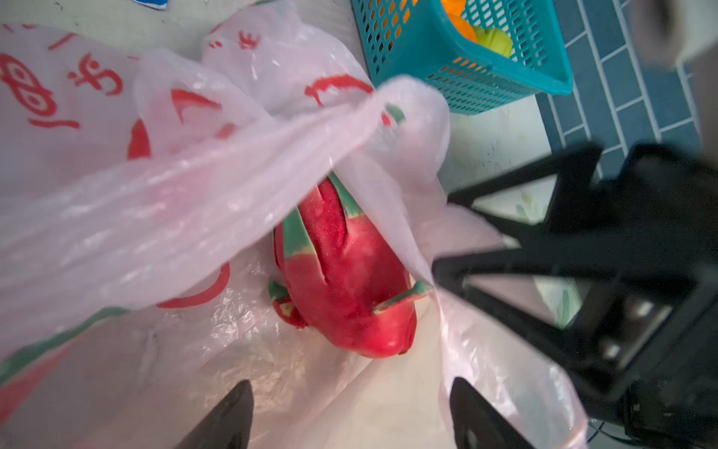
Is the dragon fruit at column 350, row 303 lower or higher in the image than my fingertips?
higher
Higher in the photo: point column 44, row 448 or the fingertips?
the fingertips
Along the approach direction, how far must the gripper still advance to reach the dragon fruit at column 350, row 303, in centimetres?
4.5cm
